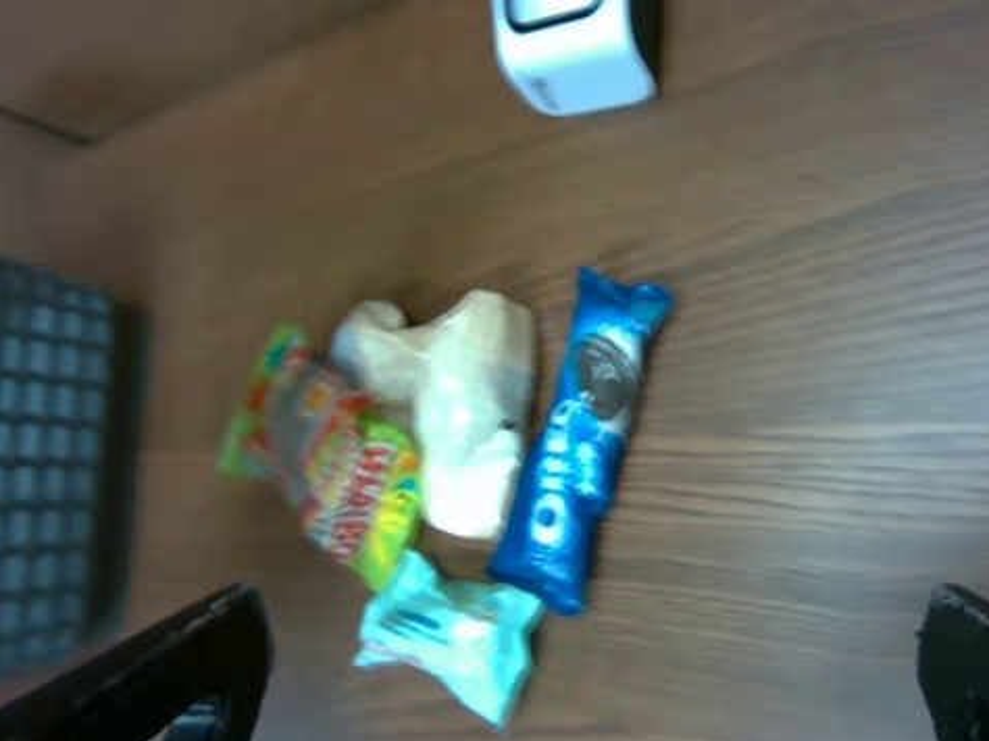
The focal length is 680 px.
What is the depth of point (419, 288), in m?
0.507
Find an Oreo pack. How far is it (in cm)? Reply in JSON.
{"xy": [588, 436], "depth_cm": 38.1}
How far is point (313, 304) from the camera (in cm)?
56.4
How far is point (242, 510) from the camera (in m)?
0.573
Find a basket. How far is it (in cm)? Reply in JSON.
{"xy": [17, 479], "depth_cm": 56.1}
